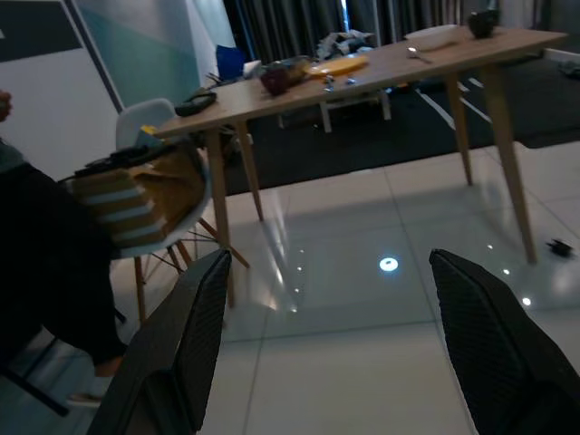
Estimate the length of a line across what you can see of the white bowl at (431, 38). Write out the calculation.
Real span ≈ 14.6 cm
Opposite edges: (410, 44), (457, 31)
Span in pixels = √((457 − 410)² + (44 − 31)²) = 49 px
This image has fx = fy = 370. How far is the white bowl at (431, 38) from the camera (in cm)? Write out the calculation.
Distance from the camera = focal length × real span ÷ span in pixels = 370 × 14.6 ÷ 49 = 110.2 cm
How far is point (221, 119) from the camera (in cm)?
98.6
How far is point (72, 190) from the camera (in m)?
1.02
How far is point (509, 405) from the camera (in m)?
0.07
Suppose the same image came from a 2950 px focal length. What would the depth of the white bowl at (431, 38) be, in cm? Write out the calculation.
Distance from the camera = focal length × real span ÷ span in pixels = 2950 × 14.6 ÷ 49 = 879.0 cm
